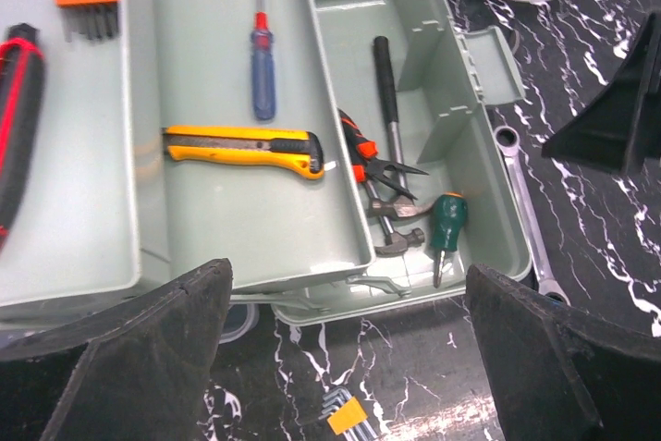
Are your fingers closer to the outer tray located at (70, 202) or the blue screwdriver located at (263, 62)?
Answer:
I'd say the outer tray.
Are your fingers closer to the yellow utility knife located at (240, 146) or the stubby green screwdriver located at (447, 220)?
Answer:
I'd say the yellow utility knife.
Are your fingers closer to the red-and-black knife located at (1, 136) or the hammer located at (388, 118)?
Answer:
I'd say the red-and-black knife.
